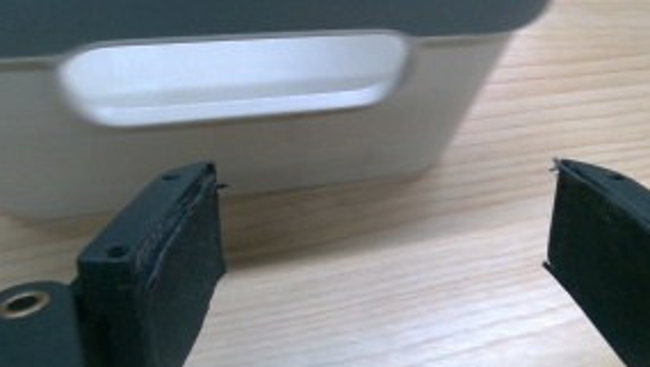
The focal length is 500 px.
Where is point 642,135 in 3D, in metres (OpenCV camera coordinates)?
(0.148, -0.022, 0.226)

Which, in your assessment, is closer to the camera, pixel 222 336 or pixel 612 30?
pixel 222 336

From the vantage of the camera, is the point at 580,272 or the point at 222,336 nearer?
the point at 580,272

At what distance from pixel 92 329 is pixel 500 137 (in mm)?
187

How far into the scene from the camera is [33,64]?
10.9cm

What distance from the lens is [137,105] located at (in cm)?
20.2

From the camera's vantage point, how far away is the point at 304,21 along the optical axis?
113mm

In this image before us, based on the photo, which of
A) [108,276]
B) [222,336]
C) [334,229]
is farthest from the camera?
[334,229]

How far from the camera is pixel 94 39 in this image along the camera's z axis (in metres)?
0.105

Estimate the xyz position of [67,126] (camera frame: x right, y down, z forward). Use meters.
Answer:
(-0.066, -0.015, 0.128)

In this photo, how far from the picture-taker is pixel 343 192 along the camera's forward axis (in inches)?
7.33

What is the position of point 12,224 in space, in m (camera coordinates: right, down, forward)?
(-0.102, 0.013, 0.164)

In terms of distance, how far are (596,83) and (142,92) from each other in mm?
219

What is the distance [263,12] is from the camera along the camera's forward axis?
0.109m

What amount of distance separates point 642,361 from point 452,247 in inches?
4.02

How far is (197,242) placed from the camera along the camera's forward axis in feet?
0.287

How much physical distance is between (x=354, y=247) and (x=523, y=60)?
14.9 cm

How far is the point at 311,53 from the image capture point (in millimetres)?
233

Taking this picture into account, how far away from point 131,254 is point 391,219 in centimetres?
12.6

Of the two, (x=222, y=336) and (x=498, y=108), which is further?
(x=498, y=108)

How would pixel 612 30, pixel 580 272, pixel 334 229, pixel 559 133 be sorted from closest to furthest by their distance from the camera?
pixel 580 272
pixel 334 229
pixel 559 133
pixel 612 30

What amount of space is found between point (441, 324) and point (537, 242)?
53mm

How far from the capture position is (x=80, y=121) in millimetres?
127
